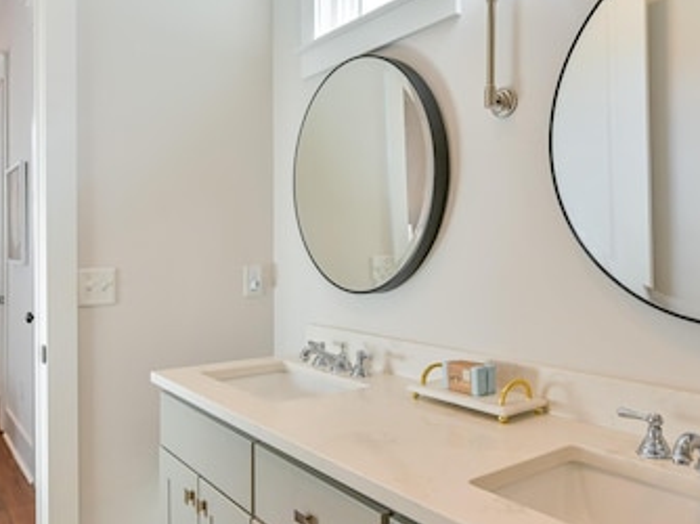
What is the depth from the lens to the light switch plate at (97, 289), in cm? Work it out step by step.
Edge pixels: (77, 286), (117, 286)
Real size across the line of sight ≈ 12.9 cm
Apparent size = 117 − 77 = 40 px
Focal length ≈ 600 px
Distance from the camera = focal length × real size / apparent size = 600 × 12.9 / 40 = 193.5 cm
